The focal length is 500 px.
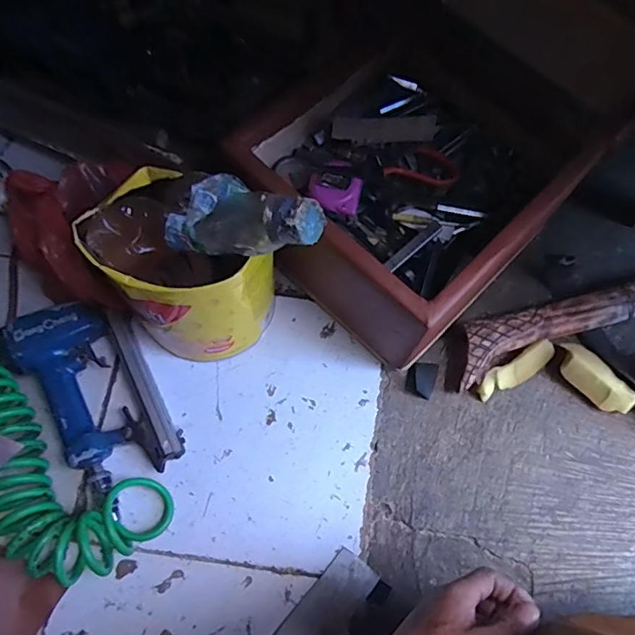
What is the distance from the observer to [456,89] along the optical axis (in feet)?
1.948

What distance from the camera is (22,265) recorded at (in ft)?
1.937

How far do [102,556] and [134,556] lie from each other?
3.0cm

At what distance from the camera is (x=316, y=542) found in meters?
0.489

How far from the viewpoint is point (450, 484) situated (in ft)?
1.714

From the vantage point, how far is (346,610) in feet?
1.507

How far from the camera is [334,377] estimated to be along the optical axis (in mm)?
557

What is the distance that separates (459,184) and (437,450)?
30.3 centimetres

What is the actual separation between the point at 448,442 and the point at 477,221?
248 millimetres

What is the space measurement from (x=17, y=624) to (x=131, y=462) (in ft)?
0.576

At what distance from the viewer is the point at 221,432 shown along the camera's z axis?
0.532 metres

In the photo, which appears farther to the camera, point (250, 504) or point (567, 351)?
point (567, 351)

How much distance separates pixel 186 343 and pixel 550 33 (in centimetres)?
51.4

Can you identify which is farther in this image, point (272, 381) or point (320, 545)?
point (272, 381)

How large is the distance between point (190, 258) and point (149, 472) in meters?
0.222

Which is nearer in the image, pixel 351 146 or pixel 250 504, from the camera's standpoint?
pixel 250 504

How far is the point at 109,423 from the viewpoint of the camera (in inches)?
21.18

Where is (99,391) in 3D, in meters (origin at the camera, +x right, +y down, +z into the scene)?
(-0.233, 0.082, 0.543)

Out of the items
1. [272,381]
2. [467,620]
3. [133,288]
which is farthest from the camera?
[272,381]

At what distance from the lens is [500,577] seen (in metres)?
0.384

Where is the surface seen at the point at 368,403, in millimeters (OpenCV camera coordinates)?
(57, 97, 545)

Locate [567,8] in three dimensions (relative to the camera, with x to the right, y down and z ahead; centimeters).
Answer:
(27.1, -32.9, 56.7)

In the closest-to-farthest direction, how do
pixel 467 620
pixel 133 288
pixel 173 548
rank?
1. pixel 467 620
2. pixel 133 288
3. pixel 173 548
